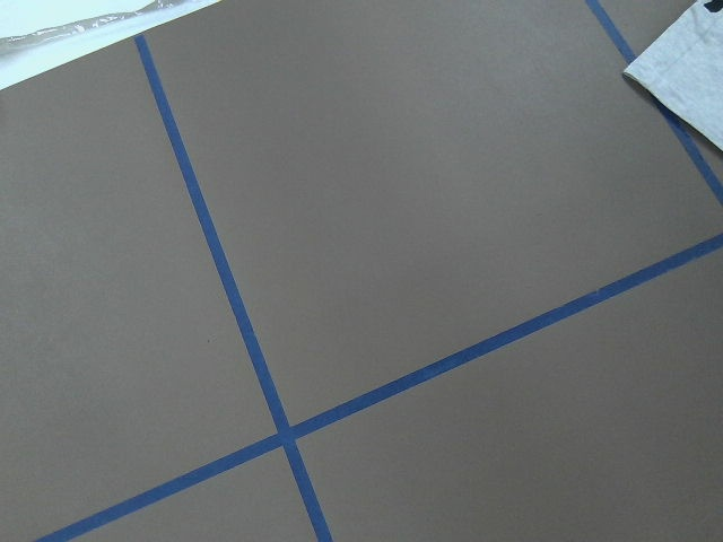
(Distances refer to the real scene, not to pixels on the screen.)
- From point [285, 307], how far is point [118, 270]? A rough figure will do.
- I get 6 inches.
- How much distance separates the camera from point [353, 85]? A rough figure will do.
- Roughly 19 inches from the viewpoint.
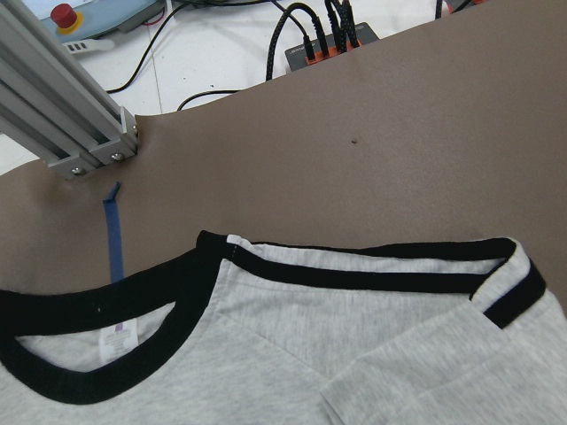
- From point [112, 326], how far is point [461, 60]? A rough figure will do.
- I get 12 inches.
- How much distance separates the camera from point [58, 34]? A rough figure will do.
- Roughly 20 inches from the viewpoint.
